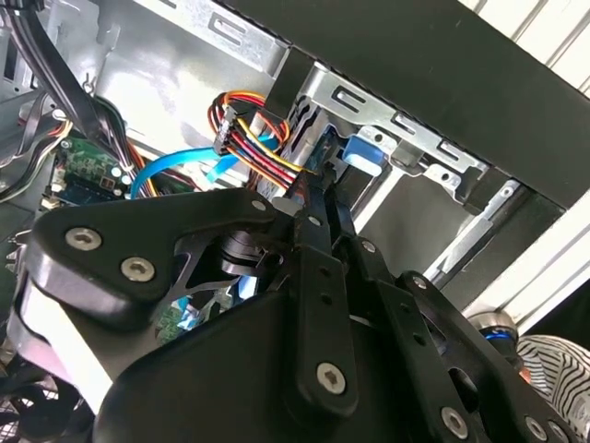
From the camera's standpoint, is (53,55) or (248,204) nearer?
(248,204)

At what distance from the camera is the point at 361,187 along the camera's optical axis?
165mm

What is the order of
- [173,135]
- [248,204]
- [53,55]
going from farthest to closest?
[173,135] > [53,55] > [248,204]

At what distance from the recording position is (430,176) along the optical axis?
0.517ft

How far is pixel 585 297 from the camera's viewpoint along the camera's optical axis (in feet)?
2.077

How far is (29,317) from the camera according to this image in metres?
0.070

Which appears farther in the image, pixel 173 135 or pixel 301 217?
pixel 173 135

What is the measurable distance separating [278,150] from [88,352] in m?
0.169

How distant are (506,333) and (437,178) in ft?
1.115

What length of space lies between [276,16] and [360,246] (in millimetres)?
78

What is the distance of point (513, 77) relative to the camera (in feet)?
0.403

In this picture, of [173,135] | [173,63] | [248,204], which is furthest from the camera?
[173,135]

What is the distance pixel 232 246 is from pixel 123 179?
0.231 metres

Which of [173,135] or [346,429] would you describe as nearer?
[346,429]

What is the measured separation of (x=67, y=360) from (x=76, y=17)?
0.218 metres

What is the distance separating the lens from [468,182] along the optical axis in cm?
15.3

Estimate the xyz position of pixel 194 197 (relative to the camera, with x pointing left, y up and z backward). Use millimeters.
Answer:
(27, 6, -99)

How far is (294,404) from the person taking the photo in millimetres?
60

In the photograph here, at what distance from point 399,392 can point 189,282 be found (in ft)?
0.195

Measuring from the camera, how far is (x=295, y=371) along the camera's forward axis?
0.062m

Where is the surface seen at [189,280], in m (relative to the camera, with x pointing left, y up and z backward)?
(0.029, -0.017, -0.101)

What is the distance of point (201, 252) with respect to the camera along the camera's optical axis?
9.6 cm

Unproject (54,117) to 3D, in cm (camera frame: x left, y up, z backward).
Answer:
(16.2, 6.9, -24.6)
